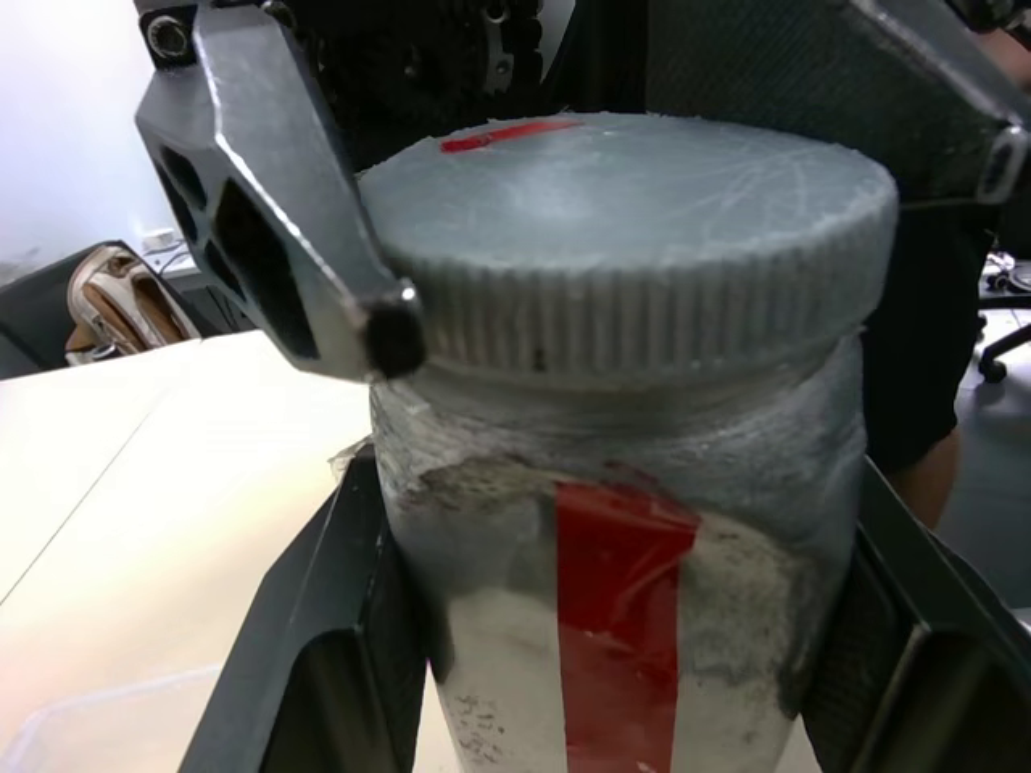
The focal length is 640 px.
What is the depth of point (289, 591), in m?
0.062
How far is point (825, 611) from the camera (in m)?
0.062
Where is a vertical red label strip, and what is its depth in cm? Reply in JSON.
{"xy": [624, 538], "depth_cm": 5.5}
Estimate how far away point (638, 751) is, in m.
0.067
